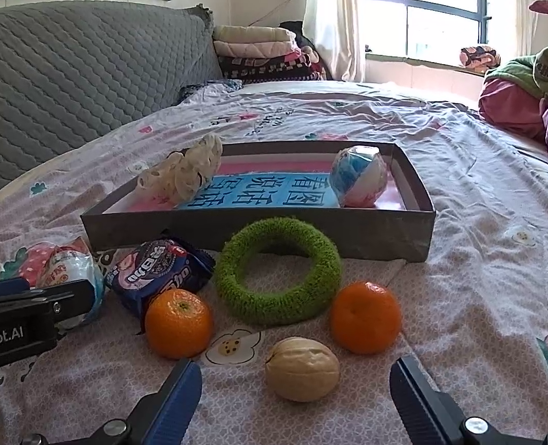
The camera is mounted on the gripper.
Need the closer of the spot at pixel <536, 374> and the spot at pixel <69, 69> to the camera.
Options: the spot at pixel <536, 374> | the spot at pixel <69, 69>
the spot at pixel <536, 374>

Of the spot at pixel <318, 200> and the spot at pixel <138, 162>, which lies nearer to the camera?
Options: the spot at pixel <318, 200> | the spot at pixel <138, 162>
the spot at pixel <318, 200>

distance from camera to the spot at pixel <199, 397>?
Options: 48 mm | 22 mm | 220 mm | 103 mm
103 mm

